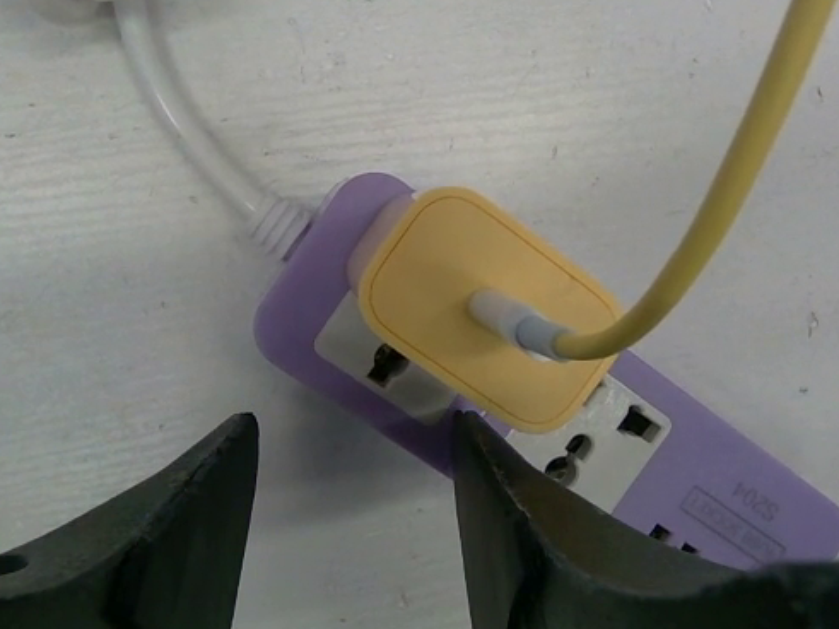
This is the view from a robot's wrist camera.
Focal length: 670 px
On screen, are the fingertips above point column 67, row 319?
No
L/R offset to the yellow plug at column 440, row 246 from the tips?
Right 0.016m
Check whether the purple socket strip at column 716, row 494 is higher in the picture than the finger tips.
No
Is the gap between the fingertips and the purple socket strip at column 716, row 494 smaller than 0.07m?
No
